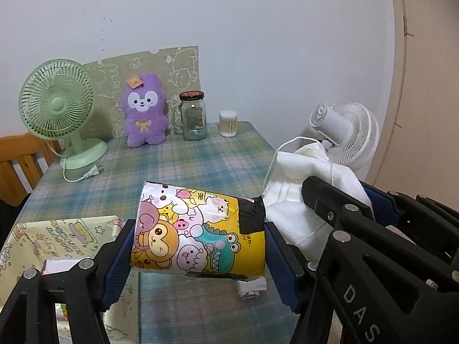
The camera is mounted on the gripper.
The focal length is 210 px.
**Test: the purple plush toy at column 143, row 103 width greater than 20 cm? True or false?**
false

